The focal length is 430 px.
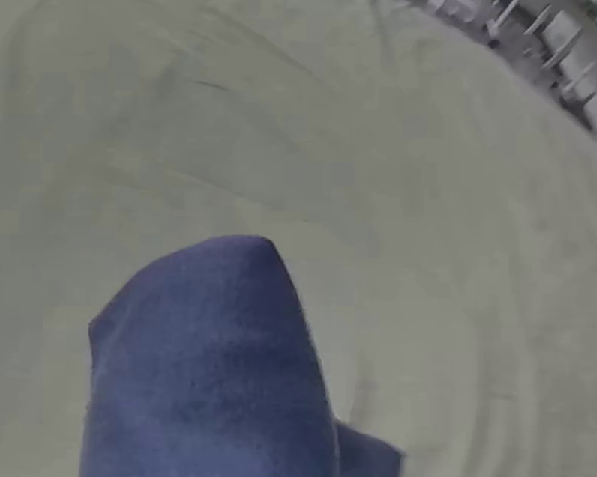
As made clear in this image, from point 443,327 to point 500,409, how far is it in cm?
8.9

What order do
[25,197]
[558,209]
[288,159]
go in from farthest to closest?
1. [558,209]
2. [288,159]
3. [25,197]

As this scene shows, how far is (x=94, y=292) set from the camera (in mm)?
253

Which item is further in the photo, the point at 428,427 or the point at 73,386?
the point at 428,427

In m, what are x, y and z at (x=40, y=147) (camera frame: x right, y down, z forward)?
(-0.201, -0.086, 0.305)

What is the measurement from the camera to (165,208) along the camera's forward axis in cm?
31.3

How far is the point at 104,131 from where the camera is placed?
0.338 metres

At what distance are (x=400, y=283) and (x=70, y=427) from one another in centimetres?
27.7

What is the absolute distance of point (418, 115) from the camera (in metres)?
0.555

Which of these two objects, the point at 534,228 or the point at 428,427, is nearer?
the point at 428,427

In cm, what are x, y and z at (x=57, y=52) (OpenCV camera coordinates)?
(-23.4, -21.2, 38.3)

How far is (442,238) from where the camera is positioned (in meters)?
0.421

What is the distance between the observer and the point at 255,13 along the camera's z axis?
1.866 ft

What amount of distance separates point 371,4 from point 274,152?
0.583 meters

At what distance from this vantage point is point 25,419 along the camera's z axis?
18.8 centimetres

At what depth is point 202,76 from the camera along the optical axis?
42.8 cm

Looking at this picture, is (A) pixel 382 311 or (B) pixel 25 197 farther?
(A) pixel 382 311

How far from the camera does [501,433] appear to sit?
0.320 meters

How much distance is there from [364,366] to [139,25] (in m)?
0.447

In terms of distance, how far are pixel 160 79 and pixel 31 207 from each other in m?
0.198

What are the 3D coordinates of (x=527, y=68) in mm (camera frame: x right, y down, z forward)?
(1846, -1447, 3070)

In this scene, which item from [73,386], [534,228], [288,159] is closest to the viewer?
[73,386]

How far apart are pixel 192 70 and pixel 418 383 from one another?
0.370m
